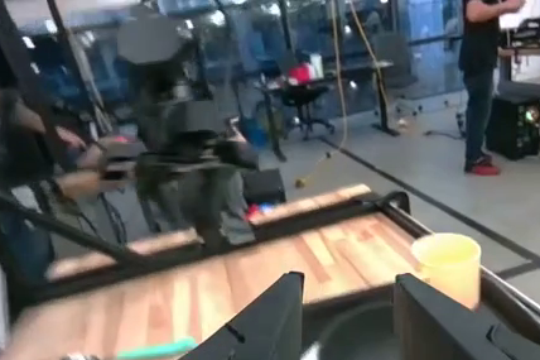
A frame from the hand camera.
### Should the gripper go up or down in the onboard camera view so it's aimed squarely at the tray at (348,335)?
Go down to aim at the tray at (348,335).

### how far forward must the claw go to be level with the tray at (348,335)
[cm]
I'd say 29.2 centimetres.

